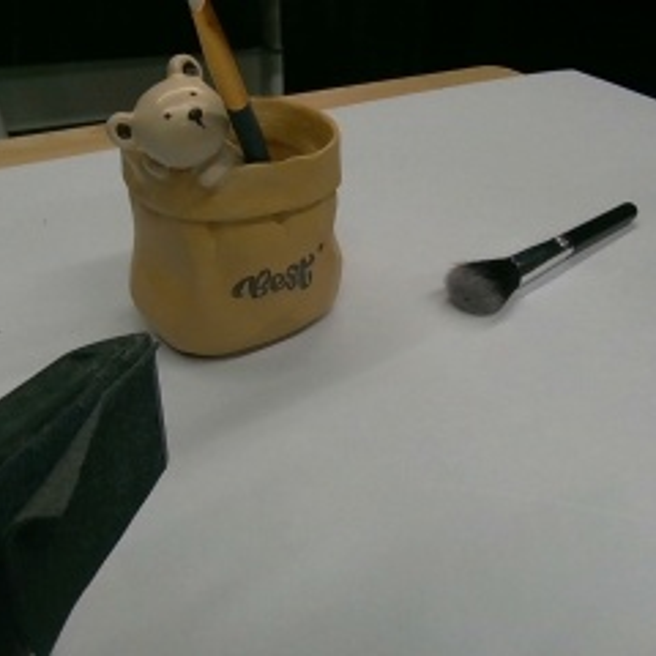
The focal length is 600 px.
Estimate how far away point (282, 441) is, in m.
0.203
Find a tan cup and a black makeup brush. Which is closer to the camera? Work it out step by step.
Tan cup: pixel (236, 250), depth: about 20.5 cm
Black makeup brush: pixel (482, 282), depth: about 26.2 cm
Comparison: 20.5 < 26.2
Closer: tan cup
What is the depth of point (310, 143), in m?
0.242
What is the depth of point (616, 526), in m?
0.188
